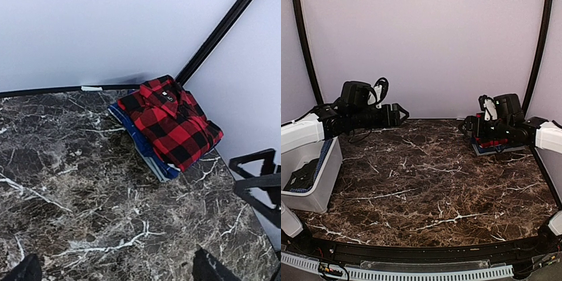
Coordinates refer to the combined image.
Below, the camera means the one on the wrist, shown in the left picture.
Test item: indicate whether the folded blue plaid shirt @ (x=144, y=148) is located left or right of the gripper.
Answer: right
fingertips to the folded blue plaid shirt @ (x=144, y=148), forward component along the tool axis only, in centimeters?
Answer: about 40 centimetres
